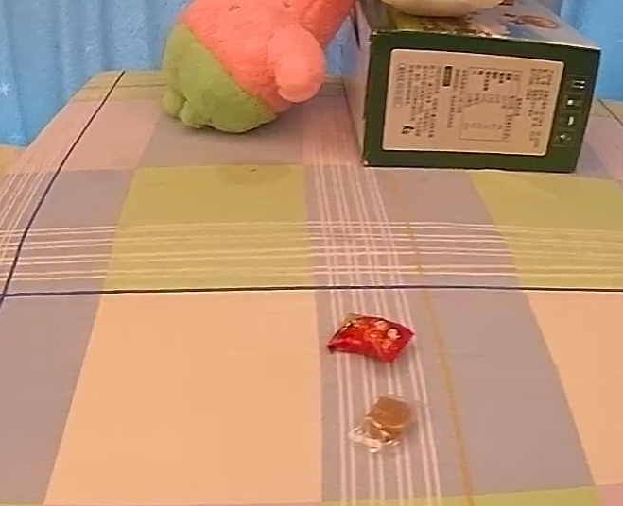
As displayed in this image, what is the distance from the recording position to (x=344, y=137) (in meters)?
0.675

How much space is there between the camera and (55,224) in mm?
544

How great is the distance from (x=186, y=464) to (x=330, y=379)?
0.331 feet

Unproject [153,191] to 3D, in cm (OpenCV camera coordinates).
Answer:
(-13.3, -5.4, 58.6)

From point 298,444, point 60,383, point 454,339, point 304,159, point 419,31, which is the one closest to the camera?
point 298,444

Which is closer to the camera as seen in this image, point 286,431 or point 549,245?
point 286,431

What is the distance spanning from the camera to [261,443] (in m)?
0.370

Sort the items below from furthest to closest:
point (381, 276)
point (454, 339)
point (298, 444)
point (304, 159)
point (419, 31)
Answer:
point (304, 159)
point (419, 31)
point (381, 276)
point (454, 339)
point (298, 444)

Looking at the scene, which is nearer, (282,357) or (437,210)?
(282,357)

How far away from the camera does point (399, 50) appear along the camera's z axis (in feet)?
1.872

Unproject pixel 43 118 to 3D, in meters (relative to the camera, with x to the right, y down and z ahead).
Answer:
(-0.485, -0.250, 1.194)

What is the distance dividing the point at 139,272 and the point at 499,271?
0.258 m

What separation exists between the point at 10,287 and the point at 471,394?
1.078ft

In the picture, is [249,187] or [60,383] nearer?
[60,383]

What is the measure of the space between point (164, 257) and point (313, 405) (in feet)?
0.587

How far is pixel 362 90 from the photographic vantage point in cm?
60.5

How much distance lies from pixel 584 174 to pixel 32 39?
92.4cm

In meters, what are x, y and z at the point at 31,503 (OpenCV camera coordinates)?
(-0.151, 0.122, 0.333)

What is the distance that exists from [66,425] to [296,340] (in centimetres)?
15.0

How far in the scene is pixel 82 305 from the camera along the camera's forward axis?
1.523ft

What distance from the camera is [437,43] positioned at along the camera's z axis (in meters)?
0.568

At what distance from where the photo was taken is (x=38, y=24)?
1087 millimetres

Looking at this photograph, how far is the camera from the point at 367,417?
370 millimetres
